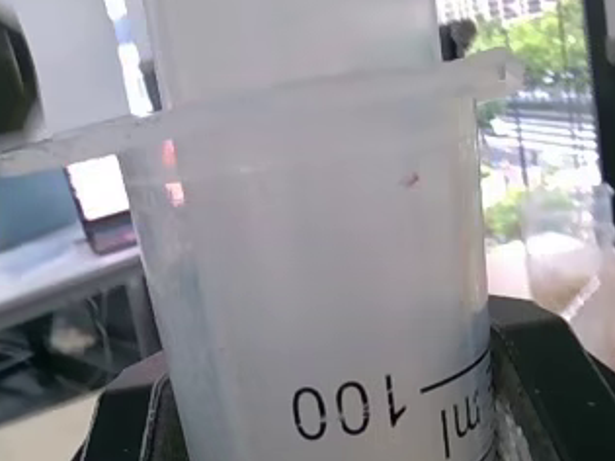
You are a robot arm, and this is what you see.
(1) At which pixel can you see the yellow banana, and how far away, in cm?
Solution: I don't see any yellow banana in this image.
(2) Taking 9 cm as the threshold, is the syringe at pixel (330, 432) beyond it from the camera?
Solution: Nope
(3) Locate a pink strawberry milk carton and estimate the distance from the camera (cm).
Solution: No pink strawberry milk carton in view, so I can't say.
